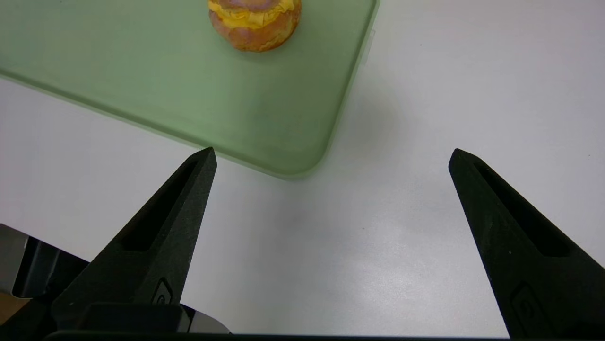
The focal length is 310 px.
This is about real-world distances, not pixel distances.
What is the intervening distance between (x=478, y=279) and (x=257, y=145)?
21.3cm

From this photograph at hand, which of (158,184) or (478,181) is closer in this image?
(478,181)

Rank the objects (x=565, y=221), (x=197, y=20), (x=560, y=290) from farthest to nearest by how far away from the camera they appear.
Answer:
(x=197, y=20), (x=565, y=221), (x=560, y=290)

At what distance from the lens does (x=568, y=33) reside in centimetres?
23.5

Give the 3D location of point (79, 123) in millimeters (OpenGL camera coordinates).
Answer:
(-219, 48, -294)

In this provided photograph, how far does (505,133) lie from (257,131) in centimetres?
20.2

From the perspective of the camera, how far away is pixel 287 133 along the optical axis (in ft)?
0.870

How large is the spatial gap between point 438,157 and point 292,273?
0.157 meters

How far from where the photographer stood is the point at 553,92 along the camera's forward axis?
0.237m

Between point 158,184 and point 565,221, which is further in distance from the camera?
point 158,184

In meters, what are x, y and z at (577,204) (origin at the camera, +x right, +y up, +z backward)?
(0.211, -0.025, -0.235)

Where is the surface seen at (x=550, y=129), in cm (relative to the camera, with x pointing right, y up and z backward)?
(19.2, 3.4, -23.7)

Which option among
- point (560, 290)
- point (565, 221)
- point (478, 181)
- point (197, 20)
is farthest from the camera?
point (197, 20)

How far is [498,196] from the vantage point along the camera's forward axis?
87 millimetres

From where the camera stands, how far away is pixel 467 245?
24.7 centimetres

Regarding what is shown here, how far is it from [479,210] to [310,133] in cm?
18.2

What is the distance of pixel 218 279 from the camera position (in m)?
0.277

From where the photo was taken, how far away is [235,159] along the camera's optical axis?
271mm

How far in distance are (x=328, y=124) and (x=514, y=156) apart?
150 millimetres

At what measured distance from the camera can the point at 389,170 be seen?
255mm

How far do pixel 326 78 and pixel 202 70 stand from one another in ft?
0.369

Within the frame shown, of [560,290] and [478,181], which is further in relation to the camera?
[478,181]

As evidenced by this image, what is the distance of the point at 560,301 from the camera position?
0.060m
